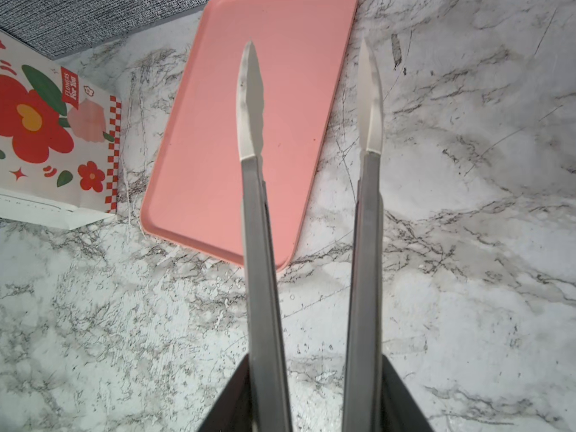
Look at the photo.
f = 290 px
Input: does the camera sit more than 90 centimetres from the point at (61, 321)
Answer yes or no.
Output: no
